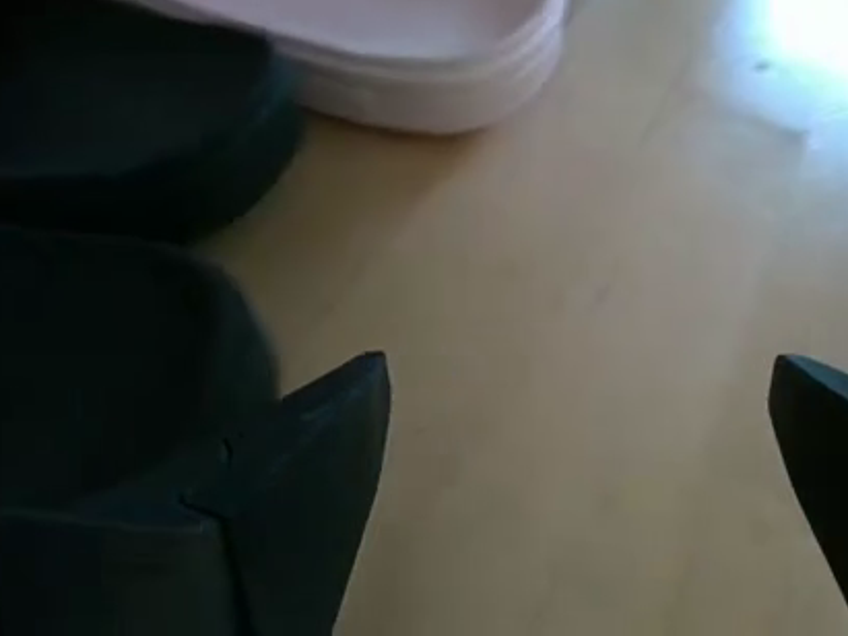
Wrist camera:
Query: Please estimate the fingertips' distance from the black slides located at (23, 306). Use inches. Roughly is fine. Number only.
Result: 5
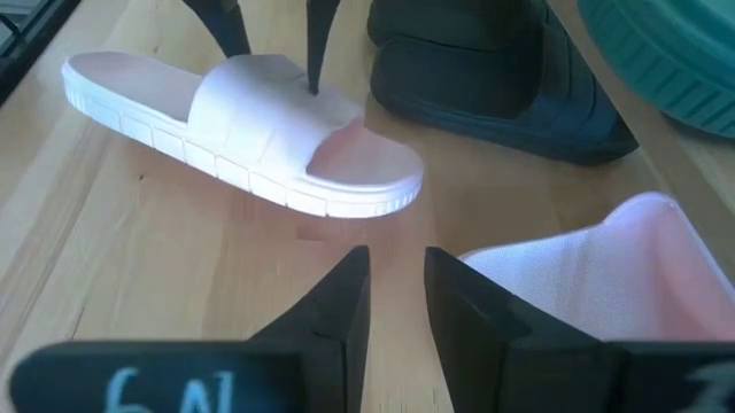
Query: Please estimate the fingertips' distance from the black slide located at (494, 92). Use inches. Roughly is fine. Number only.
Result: 10
